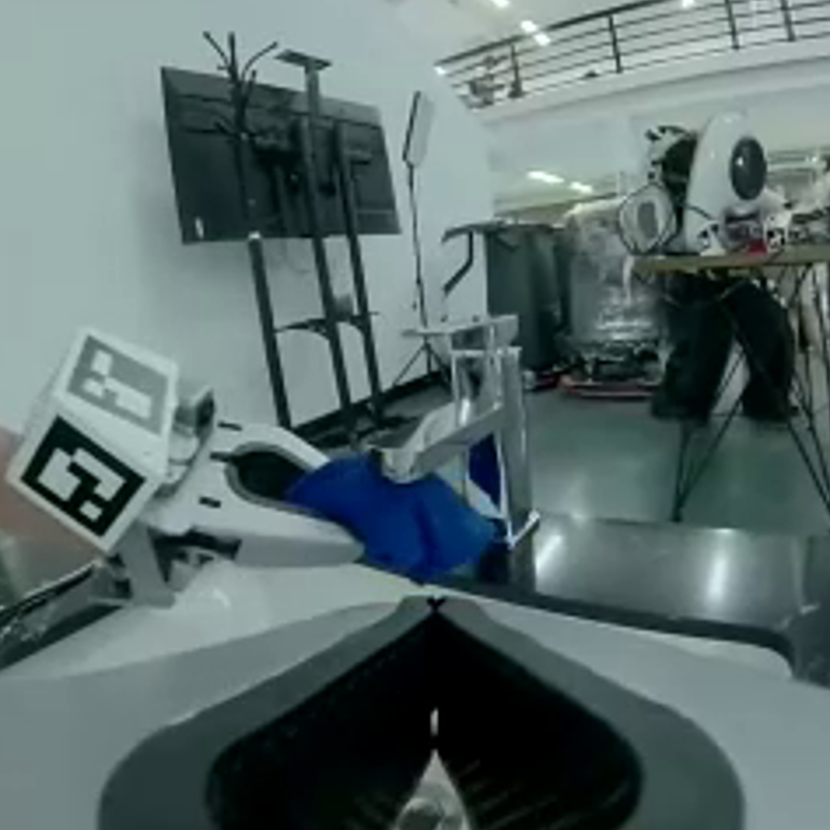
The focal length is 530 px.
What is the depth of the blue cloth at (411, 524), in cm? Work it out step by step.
Actual span ≈ 10.3 cm
Edges: (327, 463), (468, 566)
Span in pixels = √((468 − 327)² + (566 − 463)²) = 175 px
Distance = focal length × actual span ÷ span in pixels = 530 × 10.3 ÷ 175 = 31.2 cm
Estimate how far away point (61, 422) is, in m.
0.20
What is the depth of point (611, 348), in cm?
291.1
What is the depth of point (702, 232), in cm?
128.3
